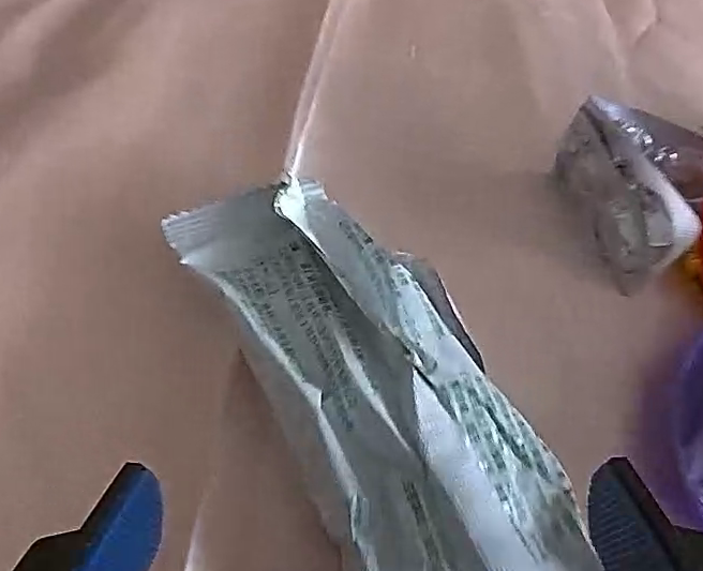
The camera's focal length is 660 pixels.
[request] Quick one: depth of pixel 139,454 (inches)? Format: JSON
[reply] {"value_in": 6}
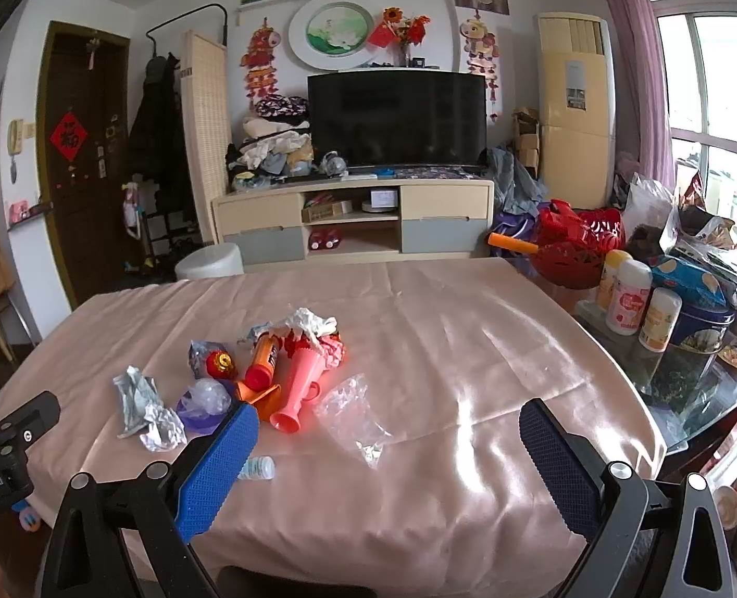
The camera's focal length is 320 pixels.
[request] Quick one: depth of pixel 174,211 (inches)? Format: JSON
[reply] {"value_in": 73}
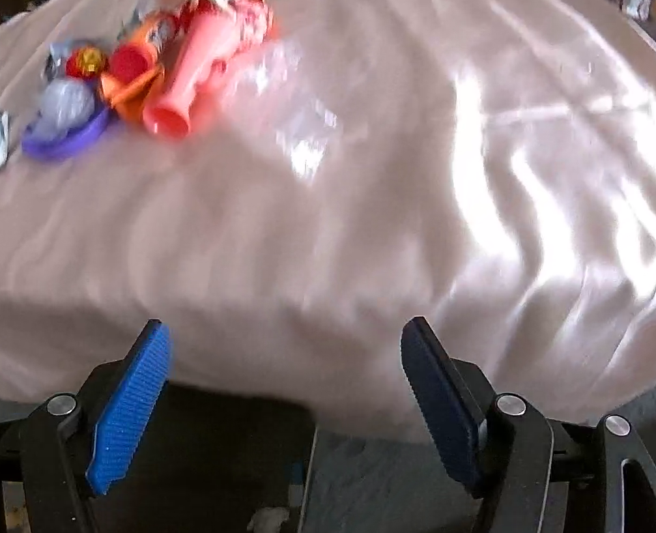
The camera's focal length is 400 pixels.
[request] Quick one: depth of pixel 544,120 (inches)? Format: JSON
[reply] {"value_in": 7}
